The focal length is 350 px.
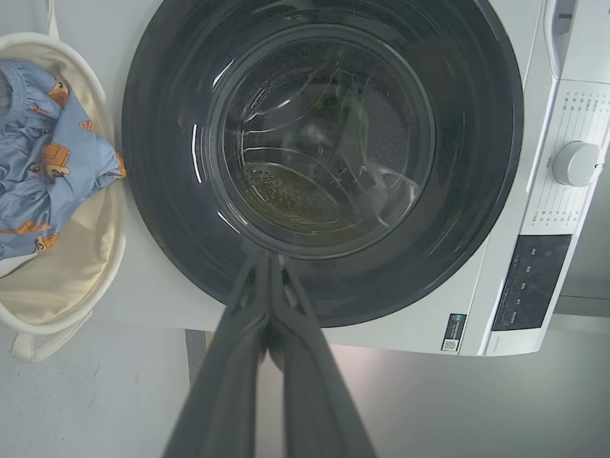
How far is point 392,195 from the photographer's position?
1.585 feet

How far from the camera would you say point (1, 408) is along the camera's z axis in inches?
21.91

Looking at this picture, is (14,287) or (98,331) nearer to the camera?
(14,287)

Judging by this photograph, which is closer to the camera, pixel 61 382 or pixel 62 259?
pixel 62 259

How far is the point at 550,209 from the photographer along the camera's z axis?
1.686 ft

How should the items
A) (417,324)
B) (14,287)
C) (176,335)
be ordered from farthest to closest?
(176,335)
(417,324)
(14,287)

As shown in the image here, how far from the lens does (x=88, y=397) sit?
0.81 meters

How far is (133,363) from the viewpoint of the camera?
1033 millimetres

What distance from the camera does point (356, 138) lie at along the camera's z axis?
0.48 meters

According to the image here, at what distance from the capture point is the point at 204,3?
0.39 meters

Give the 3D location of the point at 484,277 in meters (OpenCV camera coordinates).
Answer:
(0.265, 0.071, 0.537)

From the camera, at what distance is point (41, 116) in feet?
1.02

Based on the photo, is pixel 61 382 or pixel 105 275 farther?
pixel 61 382

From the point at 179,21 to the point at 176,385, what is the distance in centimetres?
136.8

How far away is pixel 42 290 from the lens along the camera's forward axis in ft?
1.25

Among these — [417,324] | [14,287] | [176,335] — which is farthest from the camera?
[176,335]

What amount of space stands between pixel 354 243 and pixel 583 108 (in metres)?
0.34

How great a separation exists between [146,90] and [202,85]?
0.07m

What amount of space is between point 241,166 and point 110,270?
0.23 meters

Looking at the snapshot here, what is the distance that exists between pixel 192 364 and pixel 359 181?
1317mm

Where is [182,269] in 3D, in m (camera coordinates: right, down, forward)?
(-0.176, 0.060, 0.501)

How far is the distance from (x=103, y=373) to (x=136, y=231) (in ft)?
1.87

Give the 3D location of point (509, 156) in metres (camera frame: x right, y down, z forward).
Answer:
(0.240, -0.086, 0.427)
